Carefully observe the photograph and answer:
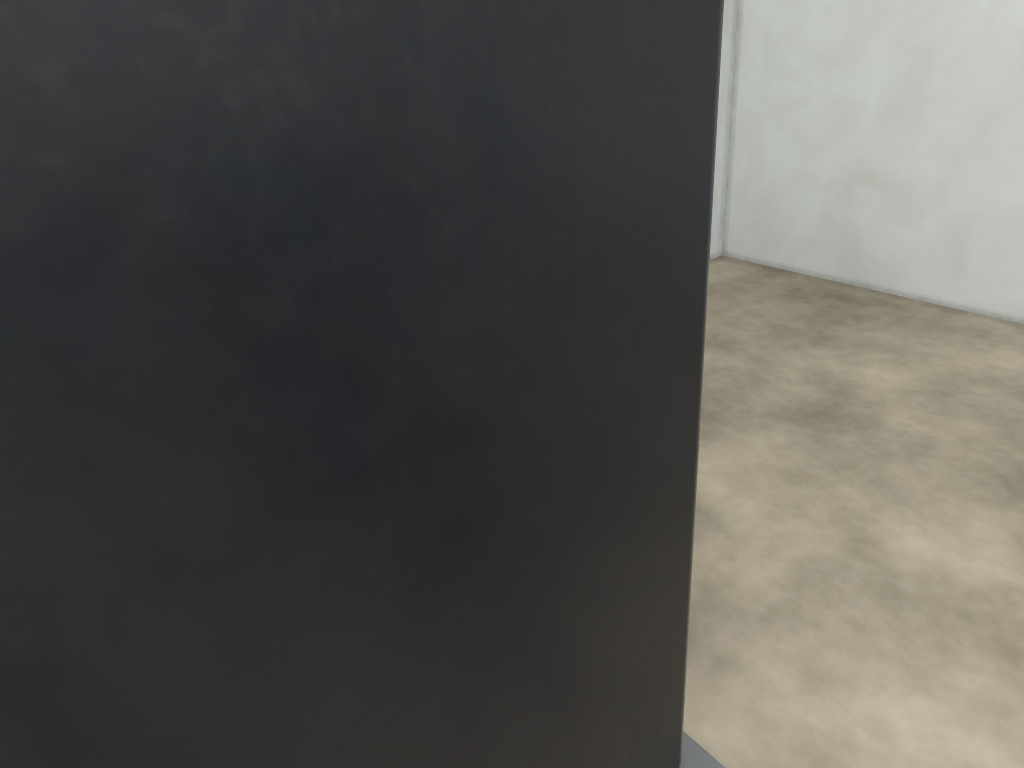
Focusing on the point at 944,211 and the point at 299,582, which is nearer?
the point at 299,582

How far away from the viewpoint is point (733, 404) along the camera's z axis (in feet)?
9.58

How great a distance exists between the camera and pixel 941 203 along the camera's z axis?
3434 millimetres

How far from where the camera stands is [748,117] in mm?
4092

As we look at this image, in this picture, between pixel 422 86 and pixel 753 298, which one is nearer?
pixel 422 86

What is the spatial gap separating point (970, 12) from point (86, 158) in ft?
12.64

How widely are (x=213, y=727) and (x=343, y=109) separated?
58.6 centimetres

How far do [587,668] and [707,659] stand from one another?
2.939 feet

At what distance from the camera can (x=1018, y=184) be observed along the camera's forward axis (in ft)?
10.34

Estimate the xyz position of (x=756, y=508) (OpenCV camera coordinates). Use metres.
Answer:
(0.843, 0.429, 2.319)

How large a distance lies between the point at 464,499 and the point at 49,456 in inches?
15.90

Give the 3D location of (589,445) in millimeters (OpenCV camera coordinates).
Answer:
(101, 80, 877)

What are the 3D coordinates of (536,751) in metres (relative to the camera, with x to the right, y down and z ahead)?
(0.038, 0.574, 1.050)

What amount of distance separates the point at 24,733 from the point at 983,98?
4.01 meters

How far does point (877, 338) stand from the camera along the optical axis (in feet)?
10.96

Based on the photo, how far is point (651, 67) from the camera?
2.381 feet

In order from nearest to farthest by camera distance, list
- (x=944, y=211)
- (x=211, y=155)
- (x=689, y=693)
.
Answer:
1. (x=211, y=155)
2. (x=689, y=693)
3. (x=944, y=211)

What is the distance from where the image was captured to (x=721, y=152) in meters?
4.25

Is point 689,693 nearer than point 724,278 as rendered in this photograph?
Yes

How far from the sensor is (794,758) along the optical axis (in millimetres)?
1555

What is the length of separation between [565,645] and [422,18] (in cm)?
83.7

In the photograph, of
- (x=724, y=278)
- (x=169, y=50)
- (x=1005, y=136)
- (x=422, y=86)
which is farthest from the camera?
(x=724, y=278)

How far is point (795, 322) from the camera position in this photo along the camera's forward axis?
3.58m
